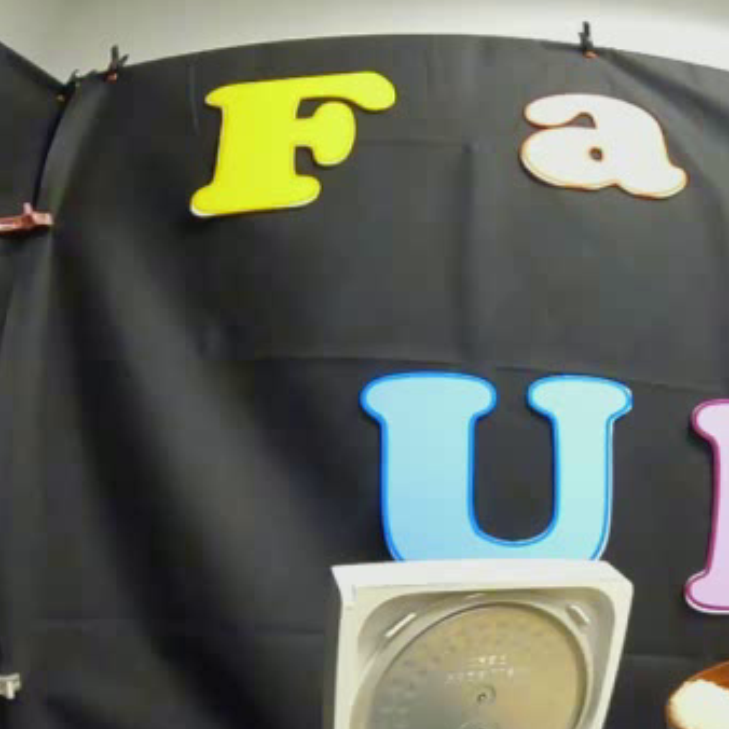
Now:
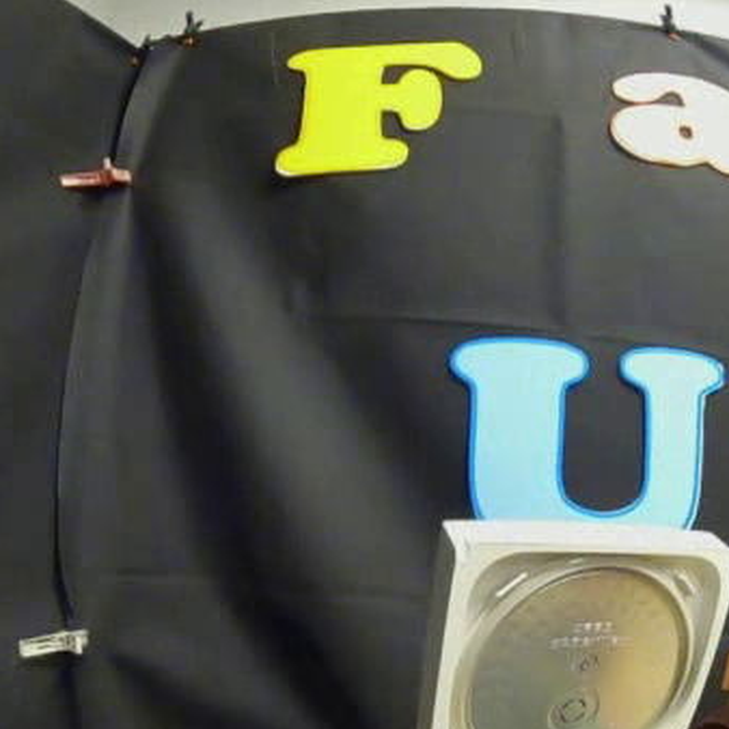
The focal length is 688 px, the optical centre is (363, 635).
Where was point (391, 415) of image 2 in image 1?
[305, 454]
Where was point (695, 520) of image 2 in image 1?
[606, 545]
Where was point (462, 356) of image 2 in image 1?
[373, 393]
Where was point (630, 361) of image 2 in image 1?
[538, 390]
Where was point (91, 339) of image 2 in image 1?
[15, 385]
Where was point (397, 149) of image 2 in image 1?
[309, 186]
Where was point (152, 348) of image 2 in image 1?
[73, 393]
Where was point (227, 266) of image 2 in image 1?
[144, 310]
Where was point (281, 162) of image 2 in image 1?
[196, 203]
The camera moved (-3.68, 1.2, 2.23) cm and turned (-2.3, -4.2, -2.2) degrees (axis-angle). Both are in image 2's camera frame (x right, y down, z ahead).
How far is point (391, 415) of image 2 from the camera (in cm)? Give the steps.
In image 1: (305, 454)
Lens distortion: too large to triangulate
Estimated depth ≈ 79.7 cm
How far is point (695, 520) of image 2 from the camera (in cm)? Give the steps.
In image 1: (606, 545)
Lens distortion: too large to triangulate
Estimated depth ≈ 75.9 cm
